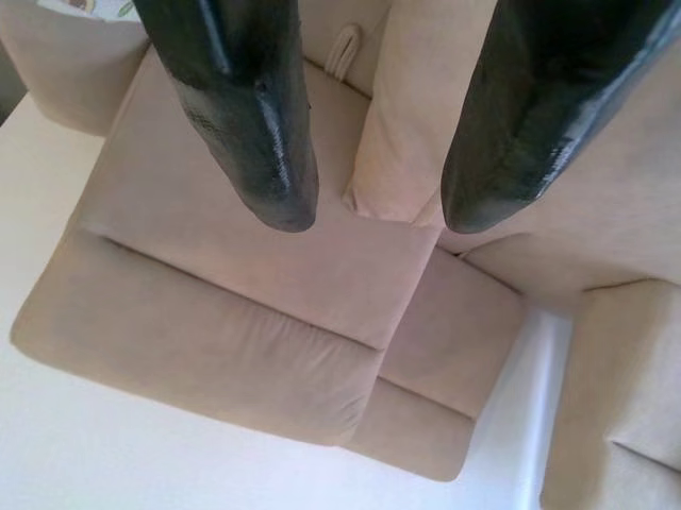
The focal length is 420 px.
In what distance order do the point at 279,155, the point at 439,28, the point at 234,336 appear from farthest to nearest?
1. the point at 234,336
2. the point at 439,28
3. the point at 279,155

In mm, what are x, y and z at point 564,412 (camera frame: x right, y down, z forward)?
(541, 363, 1031)

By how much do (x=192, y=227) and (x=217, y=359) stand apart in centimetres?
21.7

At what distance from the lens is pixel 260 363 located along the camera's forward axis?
71.5cm

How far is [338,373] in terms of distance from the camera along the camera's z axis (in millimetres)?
764

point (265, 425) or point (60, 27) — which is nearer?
point (60, 27)

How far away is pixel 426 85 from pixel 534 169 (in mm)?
460

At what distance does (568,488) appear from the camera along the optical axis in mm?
947

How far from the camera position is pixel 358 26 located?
59.2 centimetres

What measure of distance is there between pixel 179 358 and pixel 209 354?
4.6cm

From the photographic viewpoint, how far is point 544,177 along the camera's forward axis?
6.9 centimetres

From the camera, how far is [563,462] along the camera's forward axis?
97.8 centimetres

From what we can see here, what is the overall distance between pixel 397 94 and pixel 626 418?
2.924 feet

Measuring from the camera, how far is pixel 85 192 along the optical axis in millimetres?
636

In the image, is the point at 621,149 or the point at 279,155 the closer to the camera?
the point at 279,155

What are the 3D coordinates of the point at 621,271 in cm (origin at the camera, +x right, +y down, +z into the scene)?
(65.6, 1.7, 99.3)

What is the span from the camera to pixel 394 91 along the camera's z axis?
50.9cm

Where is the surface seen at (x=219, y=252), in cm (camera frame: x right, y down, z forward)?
(-19.9, -1.9, 68.9)

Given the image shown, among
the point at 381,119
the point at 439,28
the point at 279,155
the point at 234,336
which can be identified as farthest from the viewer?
the point at 234,336

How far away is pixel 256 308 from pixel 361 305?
0.184 m

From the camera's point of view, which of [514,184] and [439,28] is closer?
[514,184]

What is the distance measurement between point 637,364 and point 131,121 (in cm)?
111.2

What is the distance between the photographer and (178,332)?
2.213 ft
